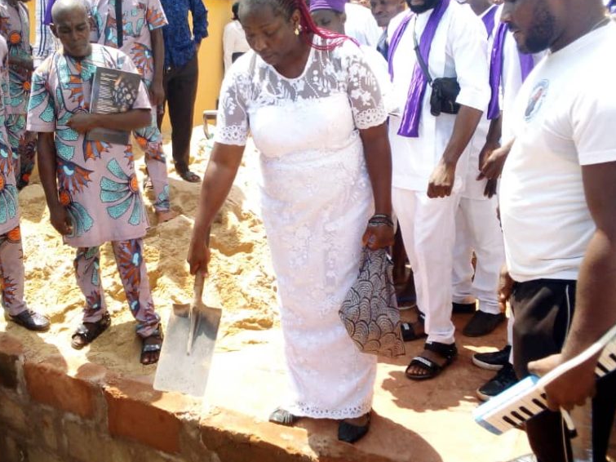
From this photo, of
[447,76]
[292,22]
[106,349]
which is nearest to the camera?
[292,22]

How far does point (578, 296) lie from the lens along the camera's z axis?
5.28 ft

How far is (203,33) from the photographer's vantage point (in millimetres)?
5140

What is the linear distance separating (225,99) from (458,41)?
1182 millimetres

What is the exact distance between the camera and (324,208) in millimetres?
2476

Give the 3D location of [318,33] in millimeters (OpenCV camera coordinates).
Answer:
(39, -731, 2372)

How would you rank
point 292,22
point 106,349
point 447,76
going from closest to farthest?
1. point 292,22
2. point 447,76
3. point 106,349

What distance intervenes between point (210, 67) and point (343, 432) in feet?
21.7

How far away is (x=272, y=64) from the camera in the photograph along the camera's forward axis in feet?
7.70

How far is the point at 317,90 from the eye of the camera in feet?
7.70

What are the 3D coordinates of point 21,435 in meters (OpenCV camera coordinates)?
(-1.65, 1.17, 3.73)

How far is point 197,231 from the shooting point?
8.66 ft

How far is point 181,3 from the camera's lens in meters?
4.91

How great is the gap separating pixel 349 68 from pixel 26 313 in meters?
2.49

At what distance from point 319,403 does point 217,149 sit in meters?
1.13

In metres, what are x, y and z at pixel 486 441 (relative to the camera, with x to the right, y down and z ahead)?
(0.72, 0.85, 2.72)

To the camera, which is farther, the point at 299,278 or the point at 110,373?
the point at 110,373

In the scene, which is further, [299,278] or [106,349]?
[106,349]

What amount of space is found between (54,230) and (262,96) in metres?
2.77

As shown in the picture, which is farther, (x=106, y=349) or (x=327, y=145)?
(x=106, y=349)

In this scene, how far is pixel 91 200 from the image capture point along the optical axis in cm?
329

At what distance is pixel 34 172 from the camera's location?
5.39 m

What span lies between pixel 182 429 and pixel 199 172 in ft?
9.16
